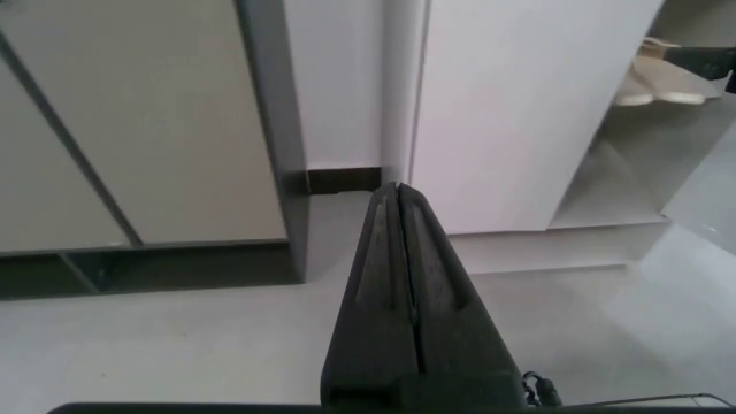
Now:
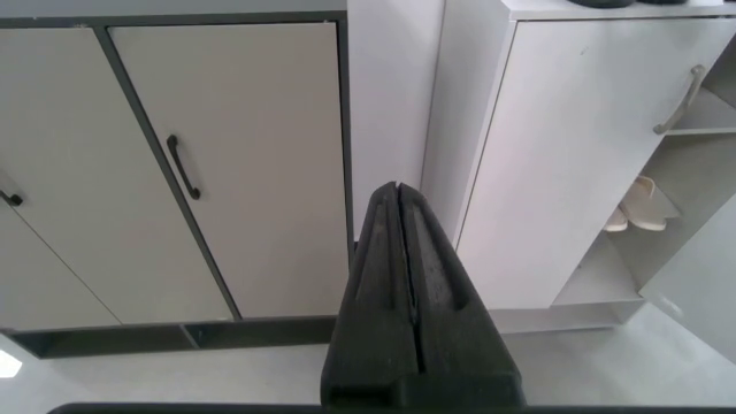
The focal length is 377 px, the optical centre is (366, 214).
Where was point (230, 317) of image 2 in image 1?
[126, 243]
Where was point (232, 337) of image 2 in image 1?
[147, 278]
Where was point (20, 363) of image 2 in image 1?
out of view
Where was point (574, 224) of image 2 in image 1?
[576, 91]
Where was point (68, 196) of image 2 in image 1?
out of view
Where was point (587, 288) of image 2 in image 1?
[593, 208]
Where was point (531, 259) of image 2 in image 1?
[519, 154]
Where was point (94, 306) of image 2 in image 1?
out of view
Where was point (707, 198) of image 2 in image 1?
out of view
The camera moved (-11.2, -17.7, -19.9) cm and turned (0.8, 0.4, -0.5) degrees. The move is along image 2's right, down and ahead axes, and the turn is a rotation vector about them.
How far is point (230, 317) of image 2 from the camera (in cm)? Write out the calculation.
Match in image 1: (126, 243)
Lens distortion: small
With the camera's turn undone = (126, 243) rotated by (-0.8, -0.4, 0.5) degrees = (122, 246)
Disparity in x = 122 - 230 = -108 px
Pixels from centre = 122 - 366 = -244 px
Depth = (focal length · move right - pixels from centre · move ahead) / disparity = (377 · (-11.2) - (-244) · (-19.9)) / (-108) = (-4222.4 - 4855.6) / (-108) = -9078 / (-108) = 84.1 cm
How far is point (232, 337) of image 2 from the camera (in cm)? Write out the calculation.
Match in image 1: (147, 278)
Lens distortion: small
With the camera's turn undone = (147, 278) rotated by (-0.8, -0.4, 0.5) degrees = (142, 282)
Disparity in x = 142 - 232 = -90 px
Pixels from centre = 142 - 366 = -224 px
Depth = (focal length · move right - pixels from centre · move ahead) / disparity = (377 · (-11.2) - (-224) · (-19.9)) / (-90) = (-4222.4 - 4457.6) / (-90) = -8680 / (-90) = 96.4 cm
